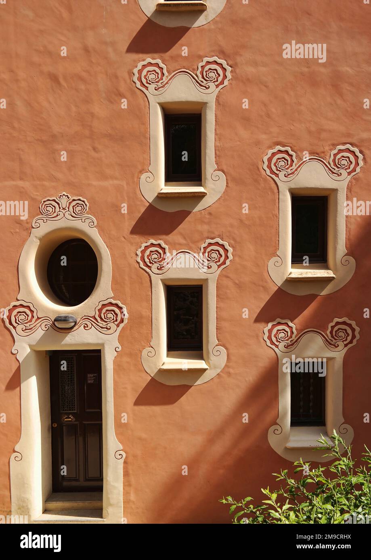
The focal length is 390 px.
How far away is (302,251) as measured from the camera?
5.75 metres

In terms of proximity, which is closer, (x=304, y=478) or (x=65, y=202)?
(x=304, y=478)

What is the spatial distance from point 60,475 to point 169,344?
8.76 ft

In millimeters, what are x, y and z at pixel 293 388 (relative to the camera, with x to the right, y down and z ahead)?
(1604, 1607, 5730)

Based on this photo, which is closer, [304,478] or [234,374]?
[304,478]

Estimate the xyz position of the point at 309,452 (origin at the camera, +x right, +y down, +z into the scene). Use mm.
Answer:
(1748, 2439, 5449)

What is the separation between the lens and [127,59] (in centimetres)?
536

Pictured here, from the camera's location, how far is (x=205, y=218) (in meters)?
5.43

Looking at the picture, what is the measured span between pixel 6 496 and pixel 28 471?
49 centimetres

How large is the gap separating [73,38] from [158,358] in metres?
4.60

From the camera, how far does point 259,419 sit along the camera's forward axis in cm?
551

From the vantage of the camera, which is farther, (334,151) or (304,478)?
(334,151)

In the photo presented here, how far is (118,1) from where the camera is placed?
5320 mm

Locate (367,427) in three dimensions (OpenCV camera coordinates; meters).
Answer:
(2.59, 2.10, 5.49)

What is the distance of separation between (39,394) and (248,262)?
359 cm

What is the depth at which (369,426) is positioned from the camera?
5488 millimetres

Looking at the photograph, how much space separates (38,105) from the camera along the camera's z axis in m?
5.41

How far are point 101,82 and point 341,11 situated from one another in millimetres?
3453

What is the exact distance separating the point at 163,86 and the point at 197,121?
2.26 feet

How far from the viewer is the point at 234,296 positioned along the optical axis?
5477 millimetres

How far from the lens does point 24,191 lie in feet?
17.9
